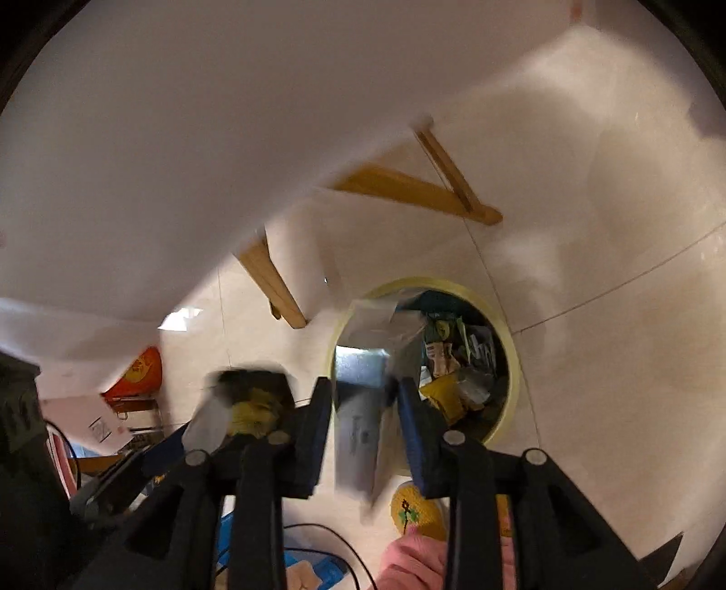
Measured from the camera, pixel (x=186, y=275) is 10.2 cm away.
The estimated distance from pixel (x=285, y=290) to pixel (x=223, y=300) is 51.8 cm.
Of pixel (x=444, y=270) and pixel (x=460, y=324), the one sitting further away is pixel (x=444, y=270).
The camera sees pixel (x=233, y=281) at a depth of 84.1 cm.
